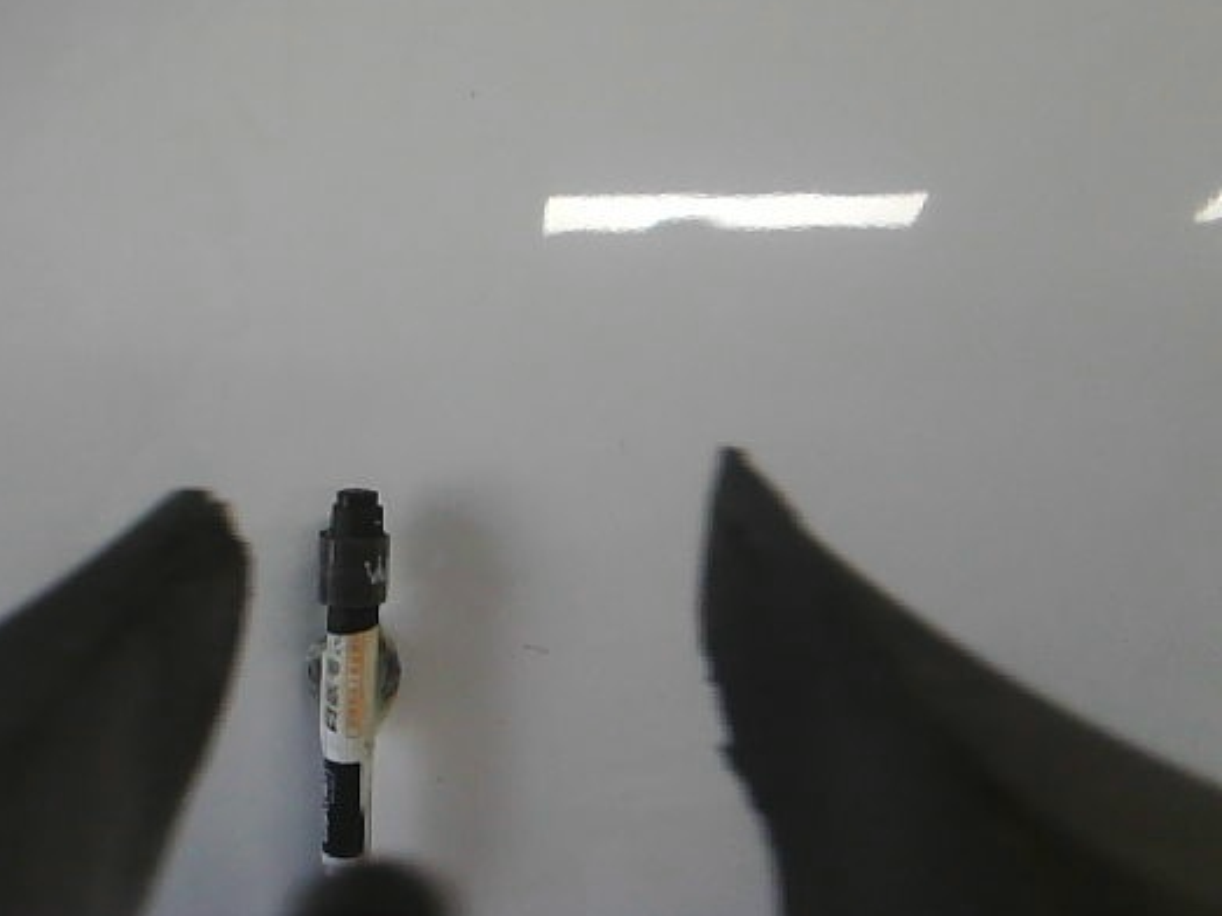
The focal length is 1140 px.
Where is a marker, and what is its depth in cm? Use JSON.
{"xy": [351, 547], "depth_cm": 34.6}
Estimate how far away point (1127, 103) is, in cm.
37.1
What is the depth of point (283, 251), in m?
0.373
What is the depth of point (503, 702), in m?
0.376
